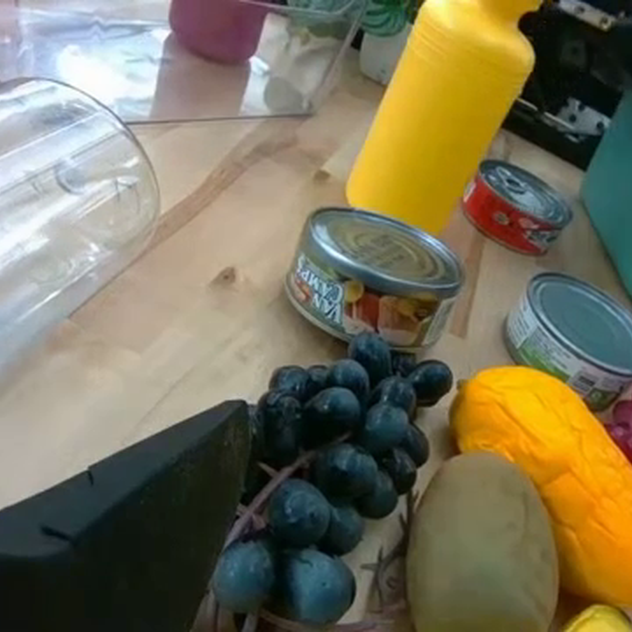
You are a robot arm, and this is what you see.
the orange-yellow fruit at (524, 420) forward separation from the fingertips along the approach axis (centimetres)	10
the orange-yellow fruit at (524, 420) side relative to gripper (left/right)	right
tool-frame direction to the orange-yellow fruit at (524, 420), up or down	down
